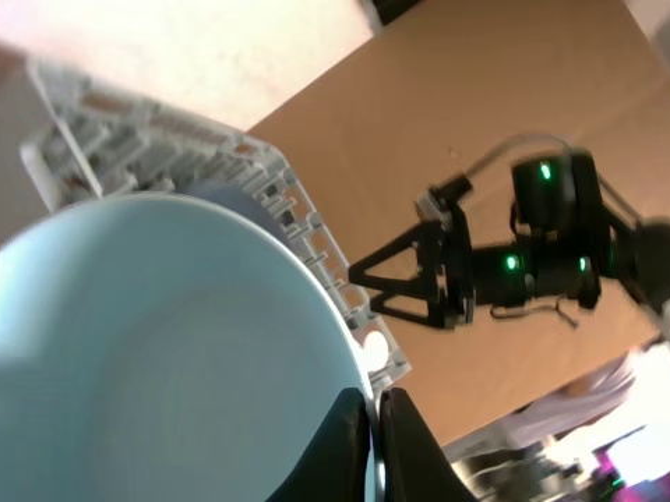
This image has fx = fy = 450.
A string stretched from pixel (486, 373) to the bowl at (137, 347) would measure 0.877 m.
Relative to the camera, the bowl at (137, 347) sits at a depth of 0.139 m.
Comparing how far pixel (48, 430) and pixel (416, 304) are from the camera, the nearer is pixel (48, 430).
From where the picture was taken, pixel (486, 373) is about 0.903 m away.
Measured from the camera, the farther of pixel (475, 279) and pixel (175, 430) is pixel (475, 279).
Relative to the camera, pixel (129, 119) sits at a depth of 0.518 m.
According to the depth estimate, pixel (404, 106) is 0.925 m from the camera.
